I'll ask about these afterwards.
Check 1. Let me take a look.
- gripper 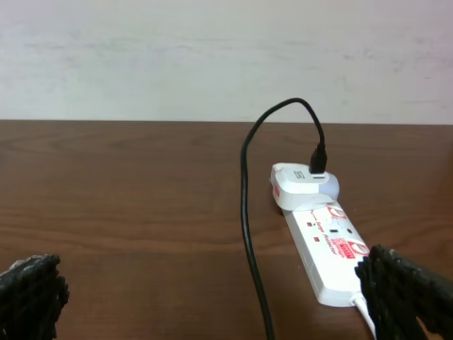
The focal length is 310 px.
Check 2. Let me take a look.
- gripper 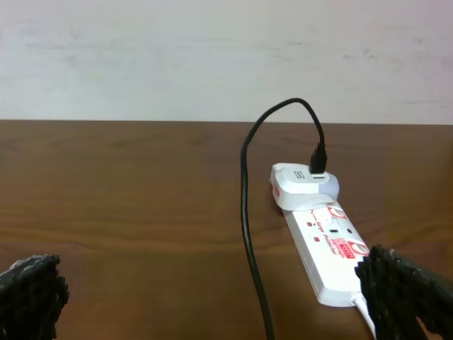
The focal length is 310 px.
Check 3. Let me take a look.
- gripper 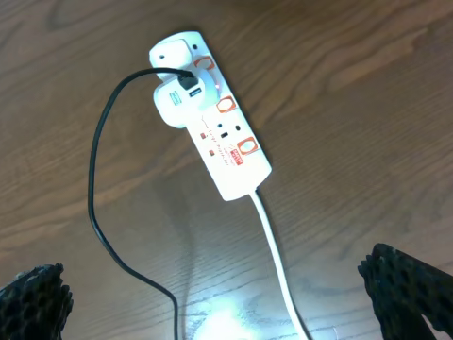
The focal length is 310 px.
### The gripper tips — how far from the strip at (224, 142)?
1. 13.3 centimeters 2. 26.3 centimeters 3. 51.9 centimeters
2

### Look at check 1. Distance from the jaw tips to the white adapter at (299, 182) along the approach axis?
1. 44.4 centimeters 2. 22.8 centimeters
2

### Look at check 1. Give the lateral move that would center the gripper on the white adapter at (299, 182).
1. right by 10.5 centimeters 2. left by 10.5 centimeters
1

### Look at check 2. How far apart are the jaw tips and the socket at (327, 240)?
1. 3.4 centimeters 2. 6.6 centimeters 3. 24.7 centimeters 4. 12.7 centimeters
3

